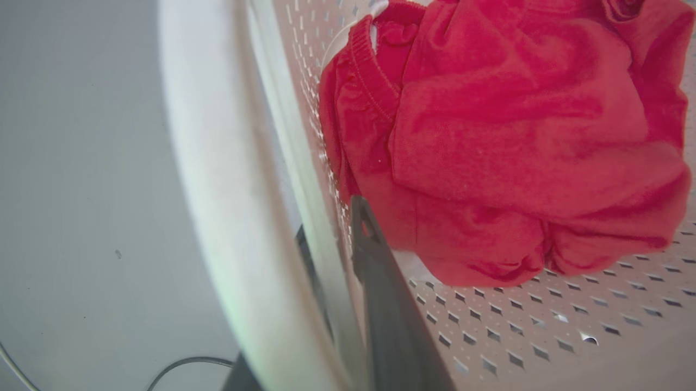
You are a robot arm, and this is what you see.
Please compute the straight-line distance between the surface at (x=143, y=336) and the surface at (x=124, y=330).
3.1 centimeters
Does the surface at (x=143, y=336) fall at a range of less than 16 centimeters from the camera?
No
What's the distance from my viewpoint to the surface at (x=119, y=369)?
39.5 centimeters
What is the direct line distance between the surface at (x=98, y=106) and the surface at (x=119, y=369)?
41.4 centimeters
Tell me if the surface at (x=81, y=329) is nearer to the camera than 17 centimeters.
No
